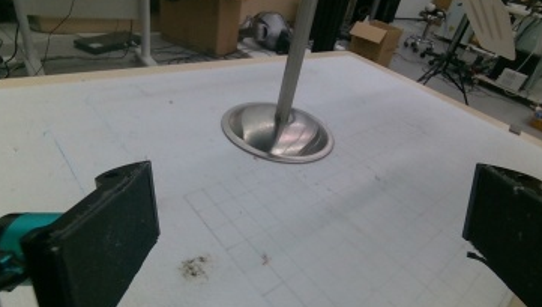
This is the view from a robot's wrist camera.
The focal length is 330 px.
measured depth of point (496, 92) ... 3108 millimeters
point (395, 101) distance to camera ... 610 millimeters
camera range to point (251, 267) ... 252 millimeters
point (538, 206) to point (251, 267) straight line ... 216 millimeters
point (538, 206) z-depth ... 63 millimeters
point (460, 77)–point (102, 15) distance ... 2887 millimeters
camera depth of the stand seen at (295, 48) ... 368 millimeters
